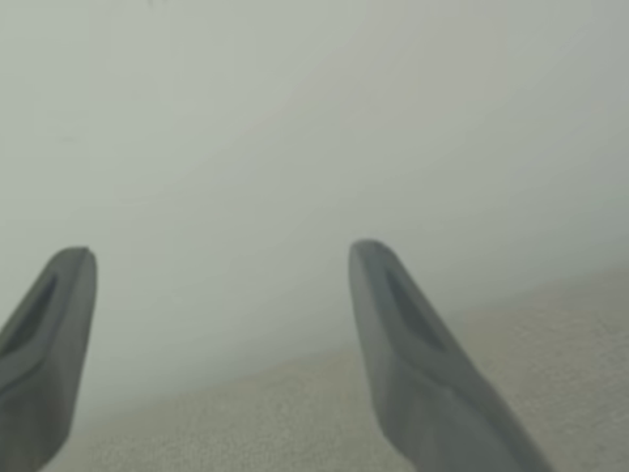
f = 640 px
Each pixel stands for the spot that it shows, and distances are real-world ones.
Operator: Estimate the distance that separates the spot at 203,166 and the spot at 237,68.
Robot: about 89 mm
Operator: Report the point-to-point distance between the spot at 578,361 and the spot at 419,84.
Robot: about 279 mm
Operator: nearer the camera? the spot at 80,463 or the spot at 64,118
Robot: the spot at 80,463
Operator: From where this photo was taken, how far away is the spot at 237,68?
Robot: about 526 mm
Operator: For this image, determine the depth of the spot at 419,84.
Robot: about 559 mm
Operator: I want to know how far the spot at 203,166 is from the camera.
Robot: about 549 mm
